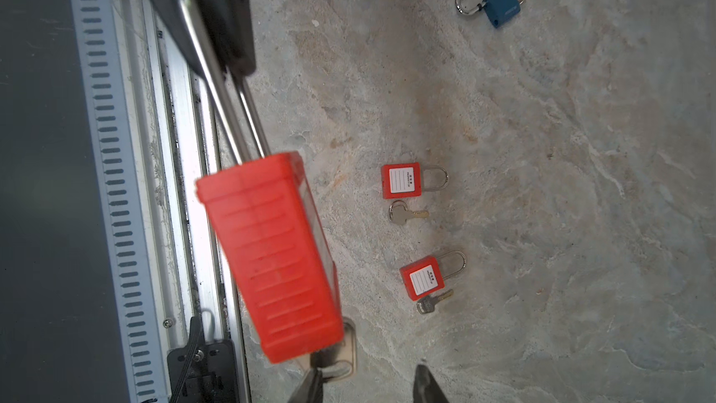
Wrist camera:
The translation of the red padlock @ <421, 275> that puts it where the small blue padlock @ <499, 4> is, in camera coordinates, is 0.100 m right, 0.322 m up and 0.003 m forward.
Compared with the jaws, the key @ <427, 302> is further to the right in the image.
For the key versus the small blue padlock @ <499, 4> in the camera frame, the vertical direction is down.
